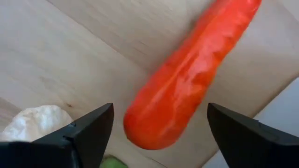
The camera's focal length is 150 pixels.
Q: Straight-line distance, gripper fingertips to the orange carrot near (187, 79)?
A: About 32 mm.
